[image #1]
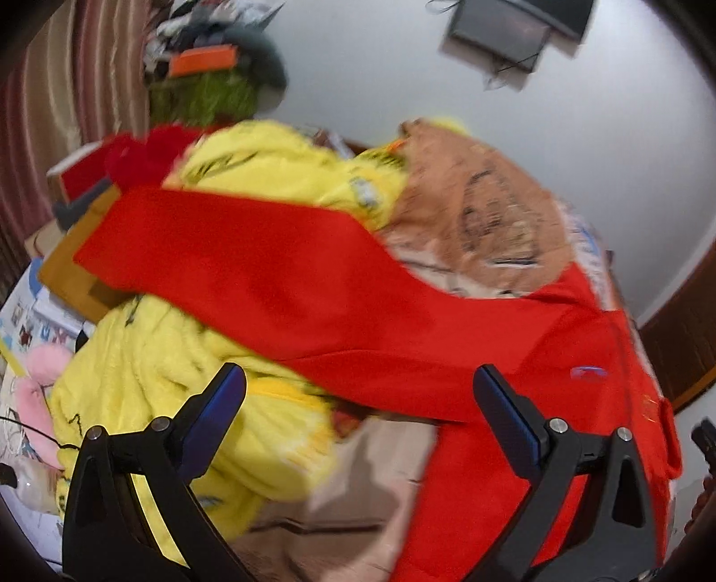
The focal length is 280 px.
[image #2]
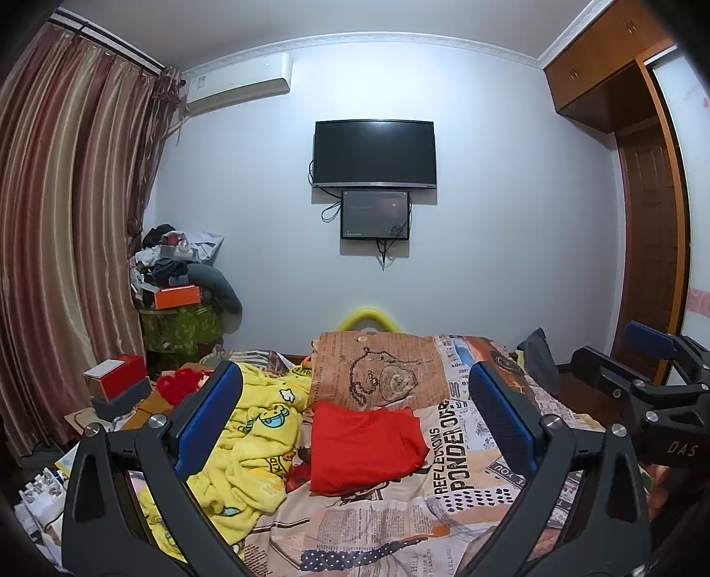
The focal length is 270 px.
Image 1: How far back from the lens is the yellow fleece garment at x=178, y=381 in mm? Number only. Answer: 172
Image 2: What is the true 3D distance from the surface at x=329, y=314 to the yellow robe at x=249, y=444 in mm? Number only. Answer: 1259
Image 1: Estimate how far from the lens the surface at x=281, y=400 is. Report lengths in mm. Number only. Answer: 202
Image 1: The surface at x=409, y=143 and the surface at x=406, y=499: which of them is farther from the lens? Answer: surface at x=409, y=143
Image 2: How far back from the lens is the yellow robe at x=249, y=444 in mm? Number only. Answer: 447
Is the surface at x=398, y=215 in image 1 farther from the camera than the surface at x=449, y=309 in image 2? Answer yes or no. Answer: no
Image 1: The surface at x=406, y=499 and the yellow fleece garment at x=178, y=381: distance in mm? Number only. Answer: 225
